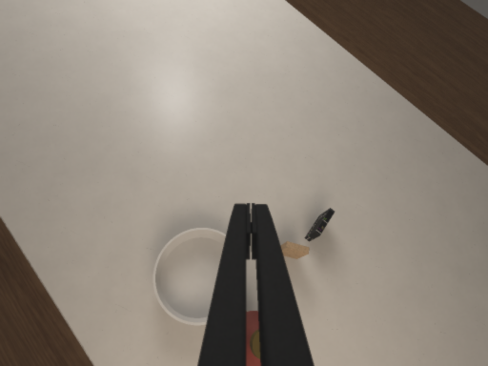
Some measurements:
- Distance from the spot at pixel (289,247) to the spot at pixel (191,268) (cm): 17.2 cm
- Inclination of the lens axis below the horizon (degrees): 61°
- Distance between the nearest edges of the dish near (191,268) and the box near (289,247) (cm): 7.3 cm
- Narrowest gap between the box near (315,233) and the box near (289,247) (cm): 3.5 cm
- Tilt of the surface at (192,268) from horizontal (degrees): 0°
